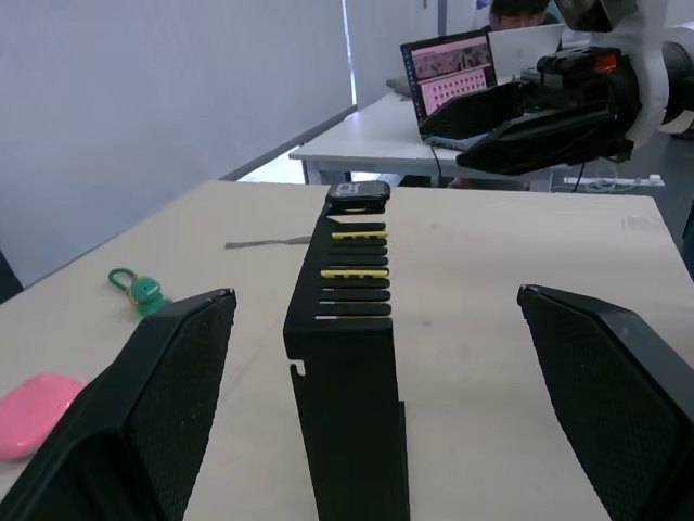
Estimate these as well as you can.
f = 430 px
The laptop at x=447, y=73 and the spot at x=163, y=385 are 47.1 inches apart.
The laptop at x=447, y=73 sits 43.4 inches from the camera.
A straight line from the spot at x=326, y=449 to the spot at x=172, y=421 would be 5.9 inches long.
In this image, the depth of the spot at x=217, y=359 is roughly 3.6 inches.
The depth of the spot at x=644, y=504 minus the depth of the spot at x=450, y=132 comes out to -9.4 inches.
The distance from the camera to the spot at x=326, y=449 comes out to 8.0 inches.
